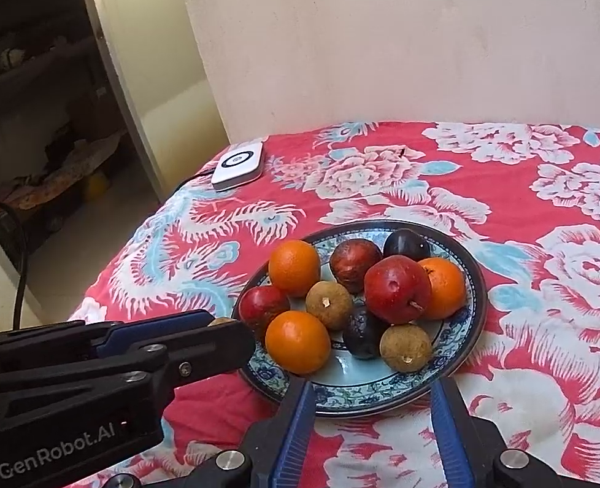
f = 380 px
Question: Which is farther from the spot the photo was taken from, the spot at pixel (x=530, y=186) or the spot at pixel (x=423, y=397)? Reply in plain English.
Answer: In this photo, of the spot at pixel (x=530, y=186) and the spot at pixel (x=423, y=397), the more distant one is the spot at pixel (x=530, y=186).

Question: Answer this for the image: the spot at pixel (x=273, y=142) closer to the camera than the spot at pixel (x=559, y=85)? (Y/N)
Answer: N.

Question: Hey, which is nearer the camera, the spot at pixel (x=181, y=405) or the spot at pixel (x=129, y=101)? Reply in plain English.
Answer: Comparing how far the spot at pixel (x=181, y=405) and the spot at pixel (x=129, y=101) are from the camera, the nearer is the spot at pixel (x=181, y=405).

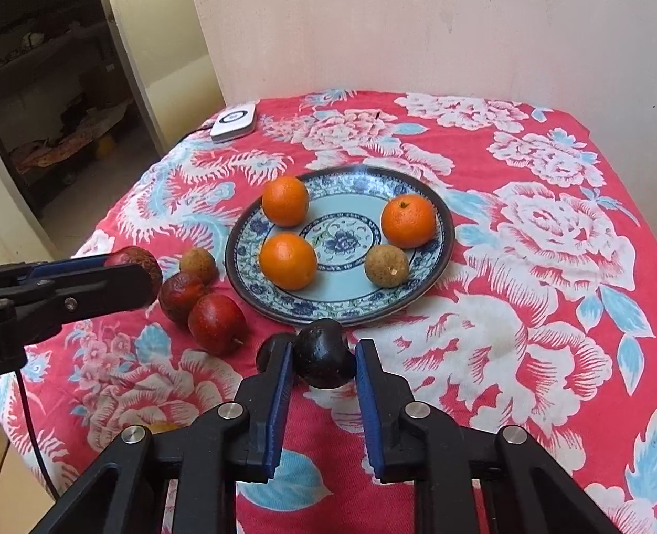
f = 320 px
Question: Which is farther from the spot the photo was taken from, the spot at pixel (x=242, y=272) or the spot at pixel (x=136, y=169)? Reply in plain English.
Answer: In this photo, of the spot at pixel (x=242, y=272) and the spot at pixel (x=136, y=169), the more distant one is the spot at pixel (x=136, y=169).

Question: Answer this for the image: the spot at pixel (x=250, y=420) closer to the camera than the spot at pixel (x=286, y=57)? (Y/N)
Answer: Y.

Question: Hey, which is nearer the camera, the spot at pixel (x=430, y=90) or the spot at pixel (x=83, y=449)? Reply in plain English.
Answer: Comparing how far the spot at pixel (x=430, y=90) and the spot at pixel (x=83, y=449) are from the camera, the nearer is the spot at pixel (x=83, y=449).

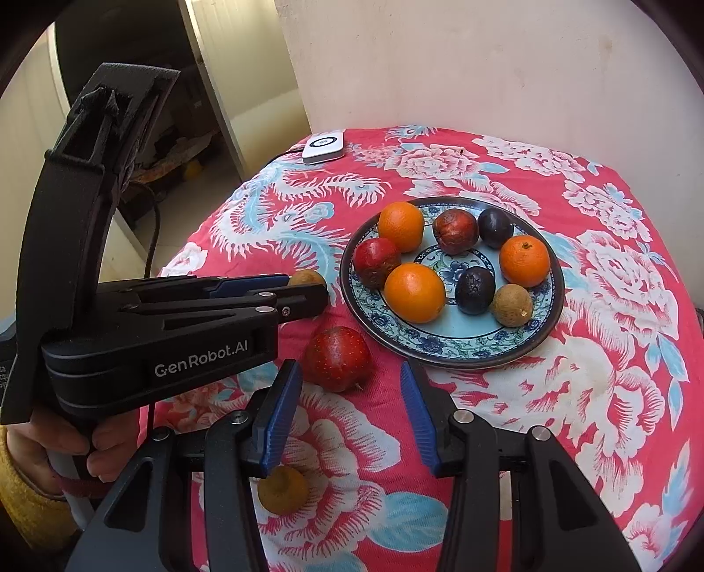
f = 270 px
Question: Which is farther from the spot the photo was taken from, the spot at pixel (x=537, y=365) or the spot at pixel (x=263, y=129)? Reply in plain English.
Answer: In this photo, of the spot at pixel (x=537, y=365) and the spot at pixel (x=263, y=129), the more distant one is the spot at pixel (x=263, y=129).

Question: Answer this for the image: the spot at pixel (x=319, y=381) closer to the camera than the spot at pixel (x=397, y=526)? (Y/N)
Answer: N.

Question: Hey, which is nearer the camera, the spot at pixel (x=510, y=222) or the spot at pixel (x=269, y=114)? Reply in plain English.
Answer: Comparing how far the spot at pixel (x=510, y=222) and the spot at pixel (x=269, y=114) are from the camera, the nearer is the spot at pixel (x=510, y=222).

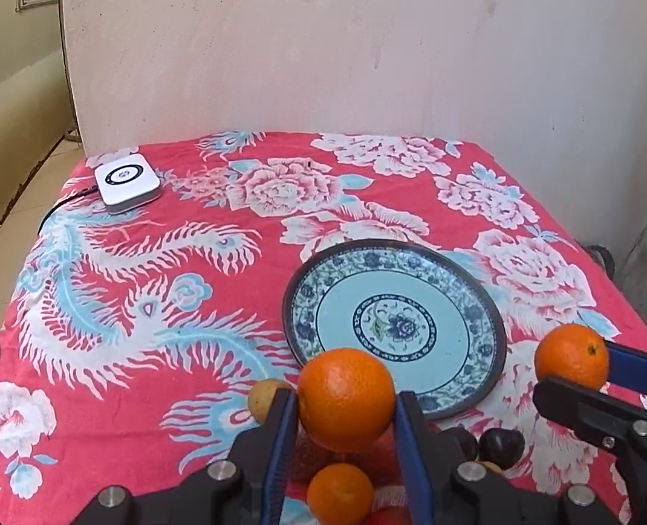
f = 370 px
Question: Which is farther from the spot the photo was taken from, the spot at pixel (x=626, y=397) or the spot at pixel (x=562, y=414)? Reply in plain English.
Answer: In this photo, of the spot at pixel (x=626, y=397) and the spot at pixel (x=562, y=414), the more distant one is the spot at pixel (x=626, y=397).

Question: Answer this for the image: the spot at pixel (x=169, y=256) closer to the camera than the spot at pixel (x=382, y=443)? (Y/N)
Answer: N.

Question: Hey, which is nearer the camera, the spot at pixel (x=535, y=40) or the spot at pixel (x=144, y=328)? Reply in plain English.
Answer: Comparing how far the spot at pixel (x=535, y=40) and the spot at pixel (x=144, y=328) are from the camera, the nearer is the spot at pixel (x=144, y=328).

